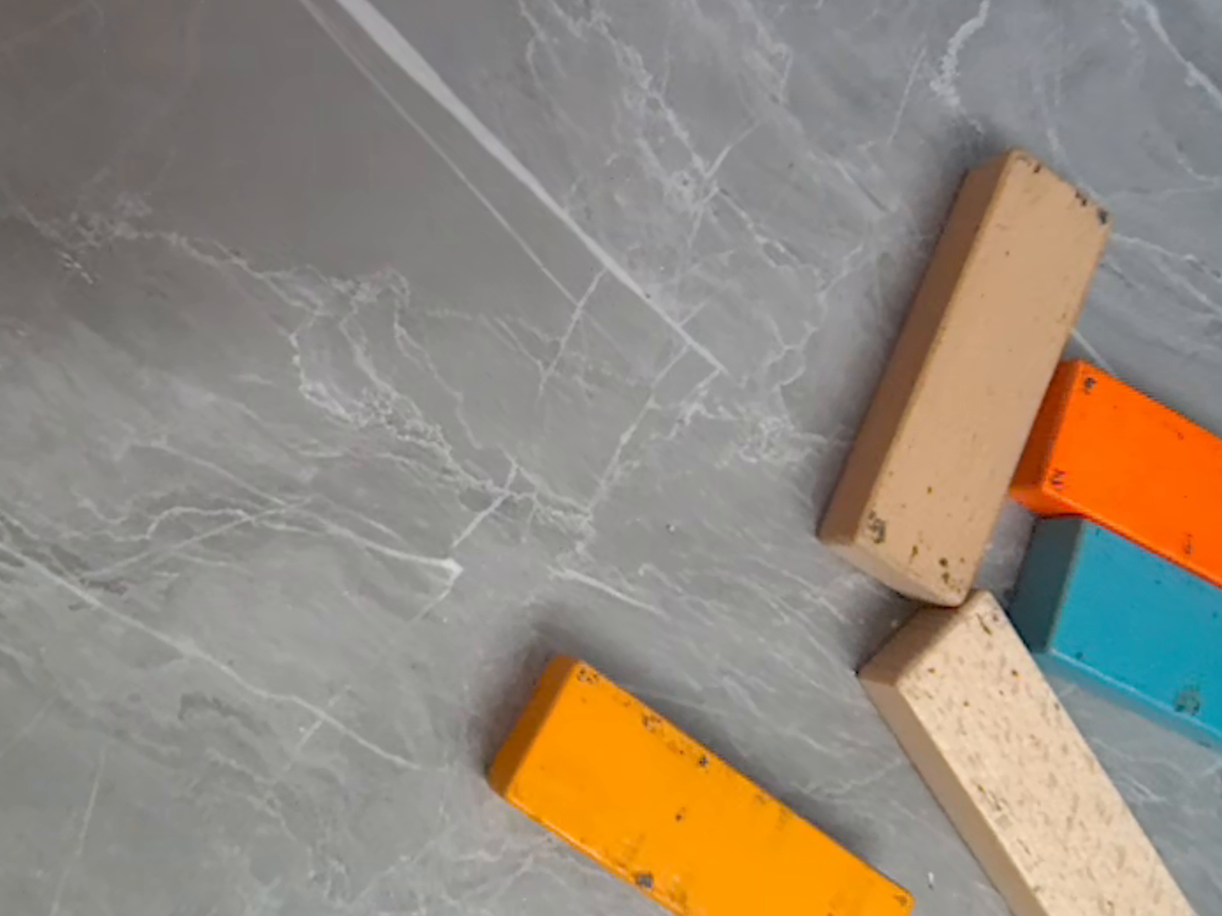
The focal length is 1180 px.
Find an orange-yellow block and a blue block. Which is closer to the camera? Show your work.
Orange-yellow block: at (676, 823), depth ≈ 22.3 cm
Blue block: at (1133, 625), depth ≈ 25.2 cm
Comparison: 22.3 < 25.2
Closer to the camera: orange-yellow block
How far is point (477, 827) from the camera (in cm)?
22.8
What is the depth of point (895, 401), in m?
0.245
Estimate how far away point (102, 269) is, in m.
0.214
